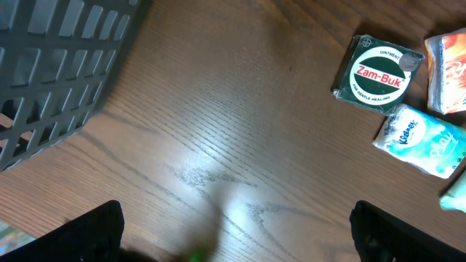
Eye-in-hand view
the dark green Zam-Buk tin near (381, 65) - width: 6.6 cm
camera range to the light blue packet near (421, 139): 23.3 cm
